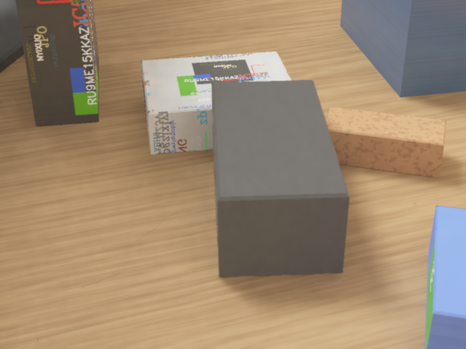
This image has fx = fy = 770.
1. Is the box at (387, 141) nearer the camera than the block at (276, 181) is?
no
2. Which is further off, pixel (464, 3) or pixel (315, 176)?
pixel (464, 3)
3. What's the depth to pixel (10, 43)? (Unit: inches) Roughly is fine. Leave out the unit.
21
